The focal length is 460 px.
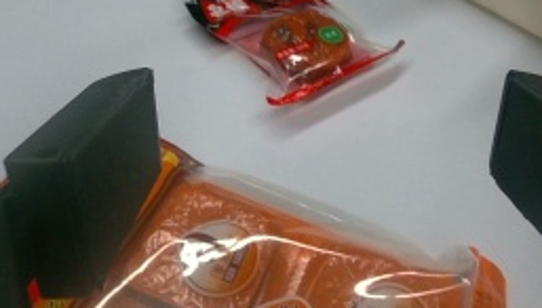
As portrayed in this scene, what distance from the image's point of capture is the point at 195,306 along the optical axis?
0.198 meters

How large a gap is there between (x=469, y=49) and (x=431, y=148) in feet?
0.374

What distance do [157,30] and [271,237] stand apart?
197mm

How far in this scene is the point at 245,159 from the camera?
270 mm

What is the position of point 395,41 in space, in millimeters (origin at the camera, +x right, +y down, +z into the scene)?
(98, -88, 347)

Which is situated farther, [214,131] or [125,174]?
[214,131]

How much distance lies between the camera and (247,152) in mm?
273

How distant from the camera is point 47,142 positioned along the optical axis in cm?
7.4

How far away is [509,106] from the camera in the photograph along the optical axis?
0.093m

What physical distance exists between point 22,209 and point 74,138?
13mm

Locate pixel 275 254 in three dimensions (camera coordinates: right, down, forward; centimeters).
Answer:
(0.2, 4.5, 21.2)

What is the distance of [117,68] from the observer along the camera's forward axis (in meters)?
0.313

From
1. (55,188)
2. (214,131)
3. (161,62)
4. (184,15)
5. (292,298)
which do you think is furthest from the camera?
(184,15)

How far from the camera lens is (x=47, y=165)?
0.070 m

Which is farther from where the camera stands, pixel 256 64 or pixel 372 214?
pixel 256 64

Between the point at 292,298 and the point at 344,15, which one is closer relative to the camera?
the point at 292,298

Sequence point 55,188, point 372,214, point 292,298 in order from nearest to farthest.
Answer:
point 55,188, point 292,298, point 372,214

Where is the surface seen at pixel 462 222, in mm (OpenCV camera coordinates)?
(106, 38, 250)

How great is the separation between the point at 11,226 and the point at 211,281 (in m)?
0.137

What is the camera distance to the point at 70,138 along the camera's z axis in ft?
0.247

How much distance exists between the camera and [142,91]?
9.4 cm

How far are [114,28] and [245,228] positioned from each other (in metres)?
0.203

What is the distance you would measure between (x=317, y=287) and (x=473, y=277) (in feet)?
0.242
